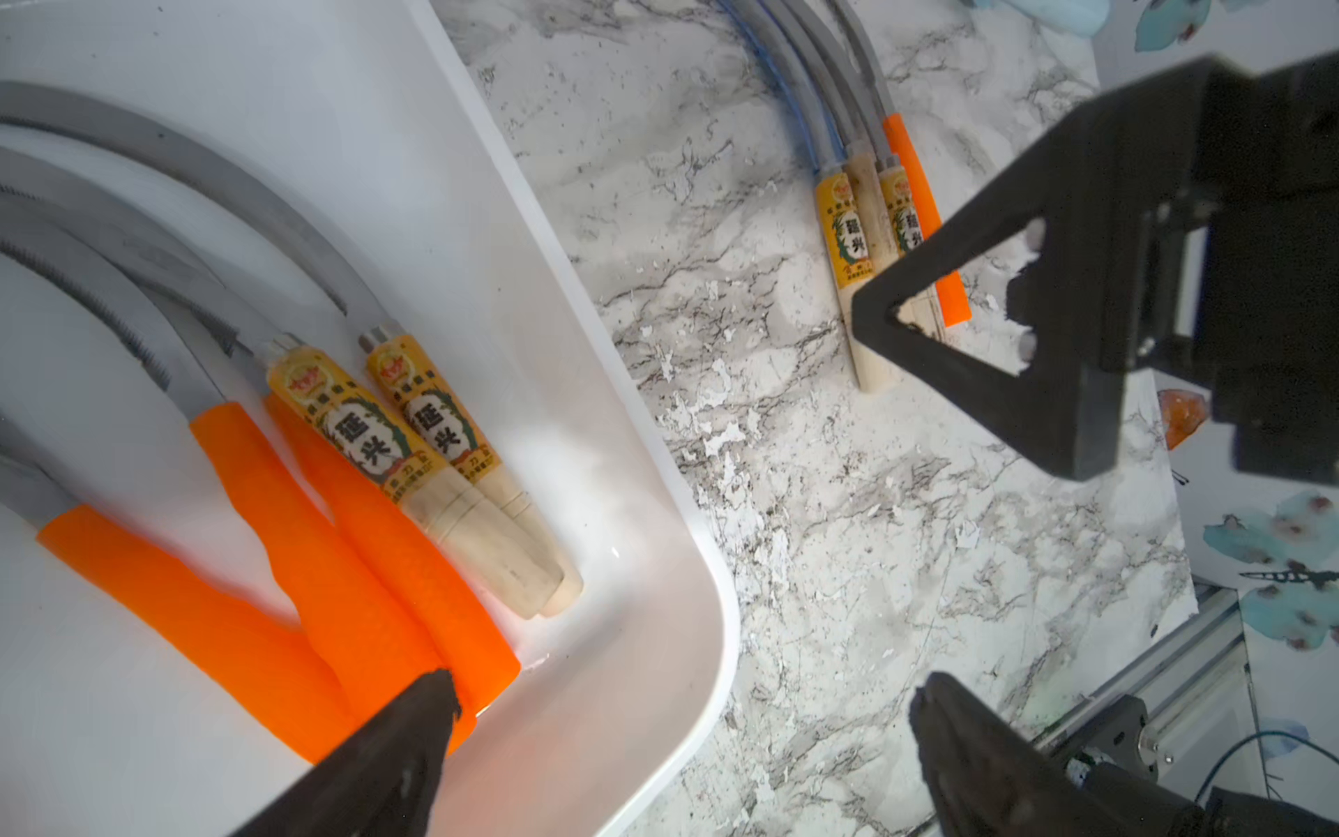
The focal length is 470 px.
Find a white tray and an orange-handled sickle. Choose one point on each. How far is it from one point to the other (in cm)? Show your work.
White tray: pixel (328, 91), depth ≈ 20.4 cm
Orange-handled sickle: pixel (397, 550), depth ≈ 18.5 cm
Offset across the image ≈ 18.7 cm
Depth offset = 20.4 - 18.5 = 1.9 cm
Total distance = sqrt(offset across the image^2 + depth offset^2) = sqrt(18.7^2 + 1.9^2) = 18.8 cm
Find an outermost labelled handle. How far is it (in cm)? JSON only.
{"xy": [258, 658], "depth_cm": 16.3}
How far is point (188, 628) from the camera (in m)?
0.166
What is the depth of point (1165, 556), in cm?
45.0
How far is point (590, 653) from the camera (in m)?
0.234
